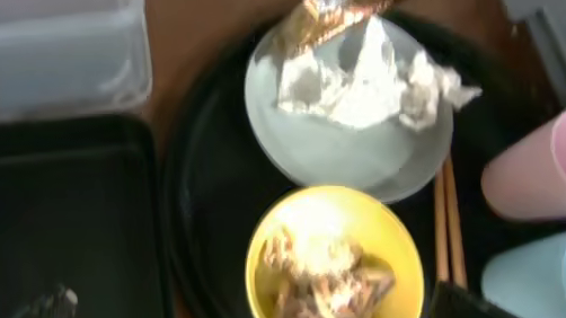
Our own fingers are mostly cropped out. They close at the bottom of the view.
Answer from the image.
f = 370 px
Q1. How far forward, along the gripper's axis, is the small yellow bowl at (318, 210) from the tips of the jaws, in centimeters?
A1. 16.5 cm

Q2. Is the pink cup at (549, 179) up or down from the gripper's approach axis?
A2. down

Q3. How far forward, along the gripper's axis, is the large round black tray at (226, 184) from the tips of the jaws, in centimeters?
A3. 19.2 cm

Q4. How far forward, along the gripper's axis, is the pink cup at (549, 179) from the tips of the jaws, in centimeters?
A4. 15.8 cm

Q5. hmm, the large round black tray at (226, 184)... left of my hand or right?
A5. left

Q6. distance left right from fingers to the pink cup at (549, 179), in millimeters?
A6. 210 mm to the right

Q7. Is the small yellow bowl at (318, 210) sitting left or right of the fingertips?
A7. right

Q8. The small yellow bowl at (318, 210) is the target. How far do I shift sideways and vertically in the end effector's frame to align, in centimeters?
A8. 4.9 cm to the right, 7.3 cm down

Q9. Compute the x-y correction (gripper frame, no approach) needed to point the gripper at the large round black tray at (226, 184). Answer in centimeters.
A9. 2.2 cm to the left, 6.6 cm down

